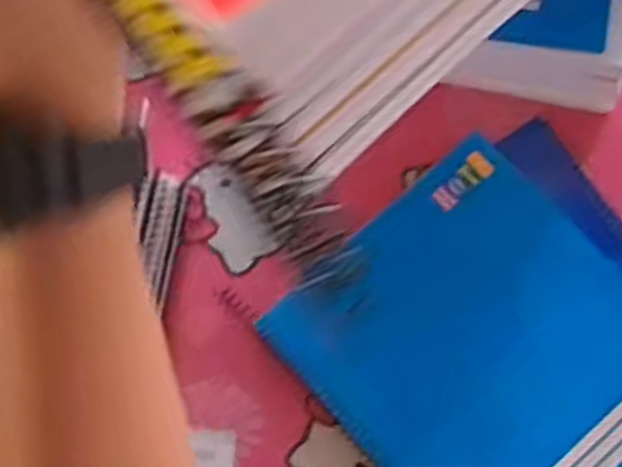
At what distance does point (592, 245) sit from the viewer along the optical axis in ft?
1.772

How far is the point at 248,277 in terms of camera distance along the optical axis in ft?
1.911

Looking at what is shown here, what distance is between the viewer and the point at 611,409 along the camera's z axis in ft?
1.681

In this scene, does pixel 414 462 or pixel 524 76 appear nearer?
pixel 414 462

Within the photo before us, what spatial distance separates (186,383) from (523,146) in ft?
0.913

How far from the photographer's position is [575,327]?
0.530 m

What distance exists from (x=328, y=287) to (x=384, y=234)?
5.2 cm

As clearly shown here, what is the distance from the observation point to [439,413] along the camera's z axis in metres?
0.533

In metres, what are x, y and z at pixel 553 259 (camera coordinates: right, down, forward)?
(0.160, 0.017, 0.543)

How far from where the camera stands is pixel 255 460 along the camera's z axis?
546 mm

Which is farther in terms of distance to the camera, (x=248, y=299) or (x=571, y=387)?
(x=248, y=299)

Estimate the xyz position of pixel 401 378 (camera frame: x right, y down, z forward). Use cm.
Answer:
(5.9, 9.4, 54.2)

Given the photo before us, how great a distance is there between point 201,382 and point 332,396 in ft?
0.292

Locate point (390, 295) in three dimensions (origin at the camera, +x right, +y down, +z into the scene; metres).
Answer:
(0.053, 0.041, 0.558)

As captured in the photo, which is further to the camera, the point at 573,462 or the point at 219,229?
the point at 219,229

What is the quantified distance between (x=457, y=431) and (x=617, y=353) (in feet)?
0.375

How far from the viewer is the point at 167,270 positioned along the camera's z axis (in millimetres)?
588

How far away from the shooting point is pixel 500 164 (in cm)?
56.5

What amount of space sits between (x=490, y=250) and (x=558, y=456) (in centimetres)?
14.1

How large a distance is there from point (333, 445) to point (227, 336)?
102 mm

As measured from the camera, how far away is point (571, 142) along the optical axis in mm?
574
